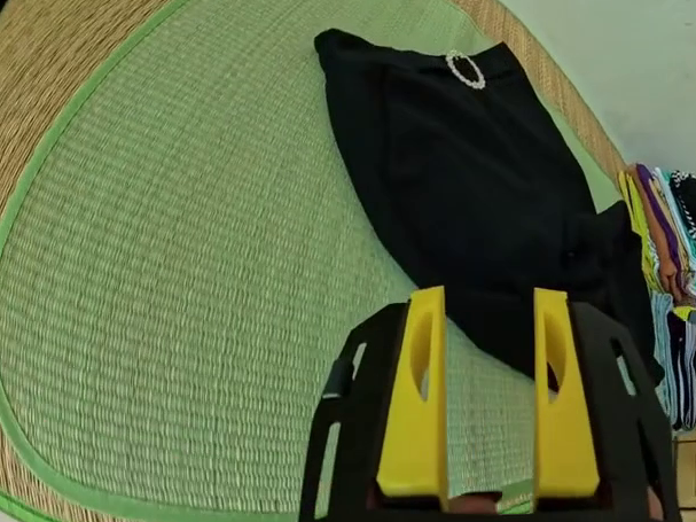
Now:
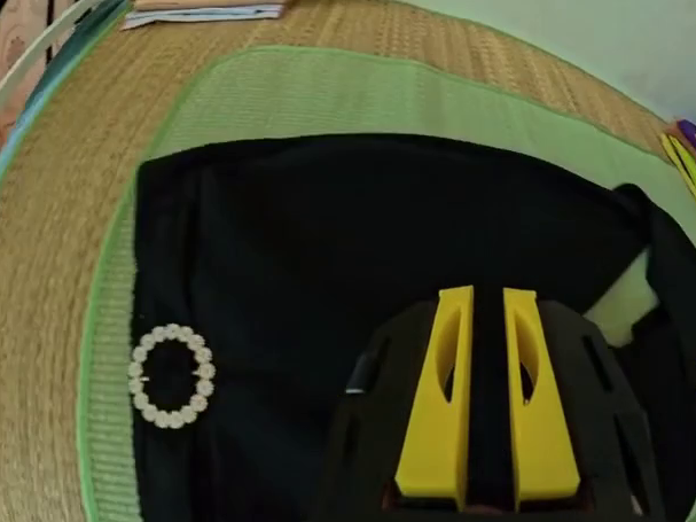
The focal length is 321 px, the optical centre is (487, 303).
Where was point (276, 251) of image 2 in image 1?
[338, 52]
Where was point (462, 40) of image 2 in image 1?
[500, 20]
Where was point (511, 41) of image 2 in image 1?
[534, 42]
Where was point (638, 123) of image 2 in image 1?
[604, 151]
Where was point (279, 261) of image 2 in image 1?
[337, 58]
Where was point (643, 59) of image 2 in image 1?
[630, 104]
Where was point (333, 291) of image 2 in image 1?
[367, 98]
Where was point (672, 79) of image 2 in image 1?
[646, 131]
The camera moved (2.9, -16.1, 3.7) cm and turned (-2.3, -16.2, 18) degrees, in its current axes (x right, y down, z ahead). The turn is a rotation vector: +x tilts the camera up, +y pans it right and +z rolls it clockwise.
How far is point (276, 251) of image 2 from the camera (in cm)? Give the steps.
Same point in image 1: (338, 52)
Lens distortion: too large to triangulate
Estimated depth: about 22.5 cm
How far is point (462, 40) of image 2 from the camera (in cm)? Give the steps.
Same point in image 1: (500, 20)
Lens distortion: too large to triangulate
Estimated depth: about 51.1 cm
